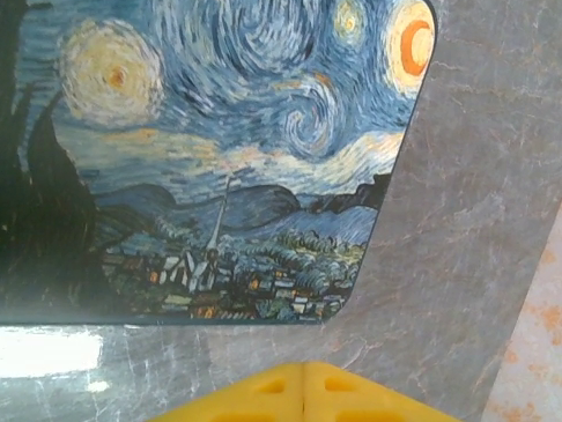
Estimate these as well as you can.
Q: Estimate the camera's range to point (231, 67). [mm] Return JSON.
A: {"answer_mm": 121}
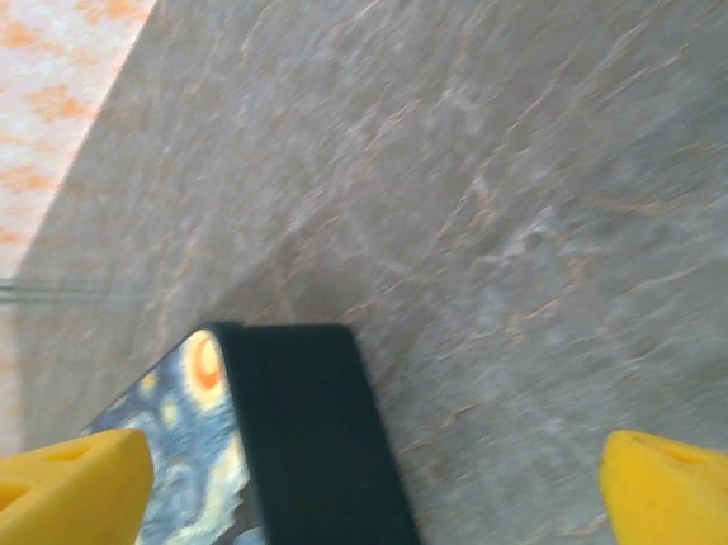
Q: Estimate the camera's range to point (264, 95). [mm] Return JSON.
A: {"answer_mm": 312}
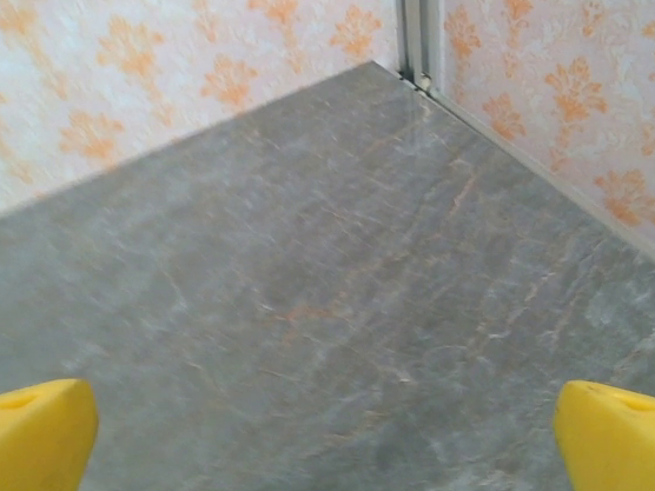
Q: Estimate the camera's range to point (83, 161). [mm] Return JSON.
A: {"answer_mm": 443}
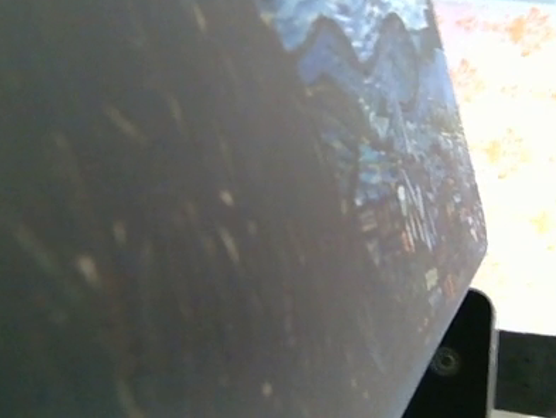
Q: Estimate the camera's range to point (488, 54). [mm] Return JSON.
A: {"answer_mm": 685}
